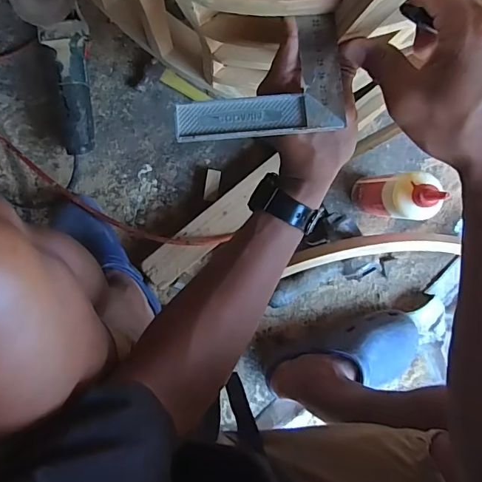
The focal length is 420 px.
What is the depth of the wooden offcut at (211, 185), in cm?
72.0
